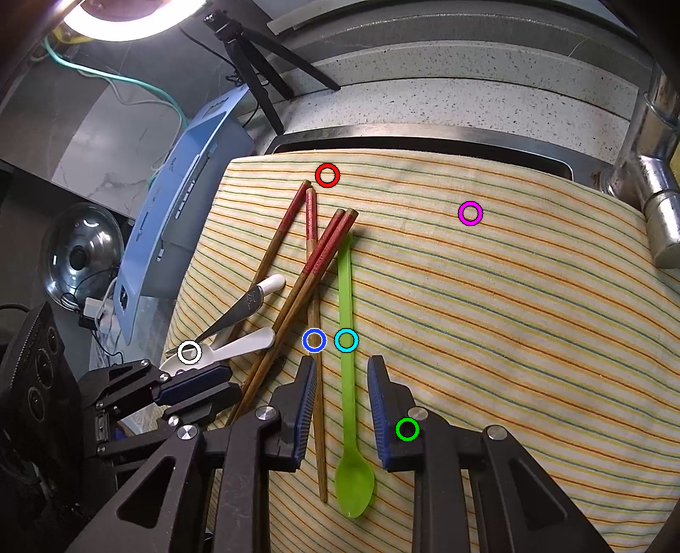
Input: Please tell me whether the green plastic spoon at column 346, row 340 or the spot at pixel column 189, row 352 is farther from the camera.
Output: The spot at pixel column 189, row 352.
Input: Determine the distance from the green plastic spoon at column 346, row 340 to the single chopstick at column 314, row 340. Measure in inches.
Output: Roughly 0.8 inches.
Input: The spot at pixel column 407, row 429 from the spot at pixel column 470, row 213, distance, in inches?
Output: Roughly 4.6 inches.
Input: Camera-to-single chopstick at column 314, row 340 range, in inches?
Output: Roughly 6.2 inches.
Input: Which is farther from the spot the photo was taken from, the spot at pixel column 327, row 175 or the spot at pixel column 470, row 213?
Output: The spot at pixel column 327, row 175.
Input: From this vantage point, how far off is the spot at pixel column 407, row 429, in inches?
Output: Roughly 3.0 inches.
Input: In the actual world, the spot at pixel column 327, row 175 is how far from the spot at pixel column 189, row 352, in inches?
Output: Roughly 7.8 inches.
